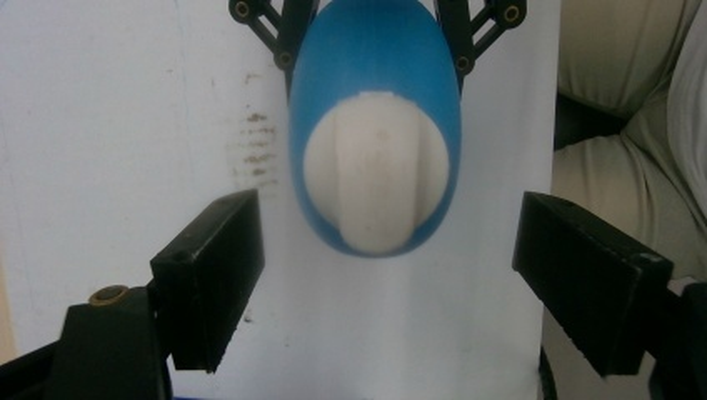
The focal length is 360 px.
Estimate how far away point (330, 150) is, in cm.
8.1
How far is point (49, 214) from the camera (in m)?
0.34
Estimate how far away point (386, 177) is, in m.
0.08
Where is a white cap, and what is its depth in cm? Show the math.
Position in the image: (376, 157)
Edge pixels: (325, 219), (428, 117)
Apparent span = sqrt((428 - 325)**2 + (219 - 117)**2) = 145 px
True span ~ 3.3 cm
Depth = focal length * true span / apparent span = 360 * 3.3 / 145 = 8.2 cm
